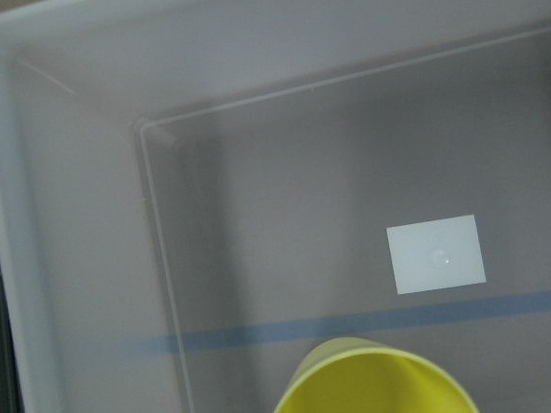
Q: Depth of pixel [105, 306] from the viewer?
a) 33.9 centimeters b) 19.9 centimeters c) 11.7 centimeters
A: b
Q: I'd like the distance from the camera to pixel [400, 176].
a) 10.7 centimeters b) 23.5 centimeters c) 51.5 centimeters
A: b
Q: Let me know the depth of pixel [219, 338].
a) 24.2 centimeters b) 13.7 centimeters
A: a
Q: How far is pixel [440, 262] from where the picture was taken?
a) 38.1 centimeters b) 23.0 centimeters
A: b
